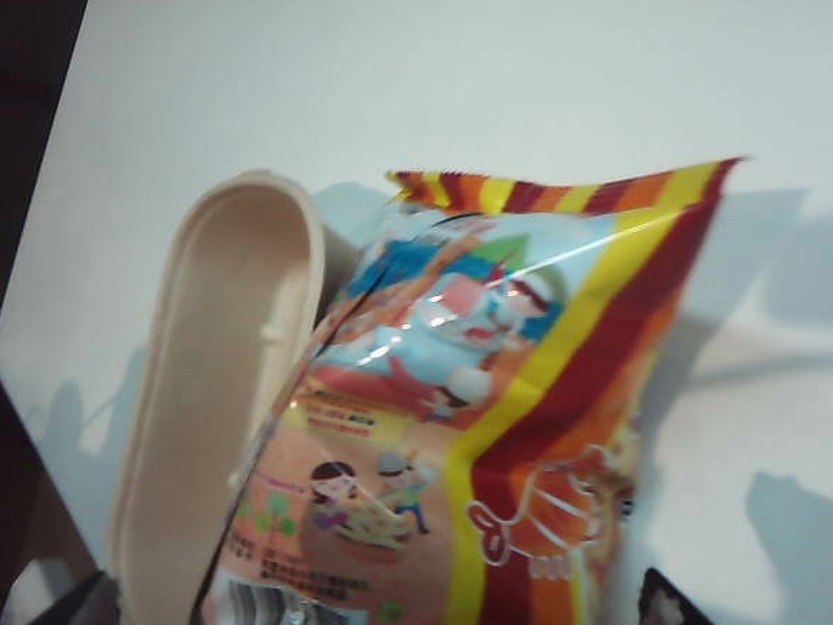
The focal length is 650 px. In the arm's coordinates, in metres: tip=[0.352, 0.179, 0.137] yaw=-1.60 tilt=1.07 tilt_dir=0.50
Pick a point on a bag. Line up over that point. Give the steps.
Bag: at (503, 449)
Going straight down, the gripper lands at: (594, 575)
Error right in the picture: about -0.005 m
Error up in the picture: about 0.024 m
Picture right, in the arm's axes = (cos(yaw), sin(yaw)) = (cos(-1.60), sin(-1.60)) = (-0.029, -1.000)
Picture up, in the arm's axes = (-sin(yaw), cos(yaw)) = (1.000, -0.029)
Move = error right * picture right + error up * picture up = -0.005 * (-0.029, -1.000) + 0.024 * (1.000, -0.029) = (0.024, 0.004) m
New position = tip + move = (0.352, 0.179) + (0.024, 0.004) = (0.376, 0.183) m
Length of the move = sqrt(0.024^2 + 0.004^2) = 0.024 m
Lined up to begin with (within 0.02 m)? 0.024 >= 0.02, so no
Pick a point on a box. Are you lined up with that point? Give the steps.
Box: at (211, 422)
Going straight down, the gripper lands at: (594, 575)
Error right in the picture: about -0.194 m
Error up in the picture: about 0.054 m
Picture right, in the arm's axes = (cos(yaw), sin(yaw)) = (cos(-1.60), sin(-1.60)) = (-0.029, -1.000)
Picture up, in the arm's axes = (-sin(yaw), cos(yaw)) = (1.000, -0.029)
Move = error right * picture right + error up * picture up = -0.194 * (-0.029, -1.000) + 0.054 * (1.000, -0.029) = (0.060, 0.192) m
New position = tip + move = (0.352, 0.179) + (0.060, 0.192) = (0.412, 0.371) m
Length of the move = sqrt(0.060^2 + 0.192^2) = 0.201 m
Lined up (within 0.02 m)? 0.201 >= 0.02, so no
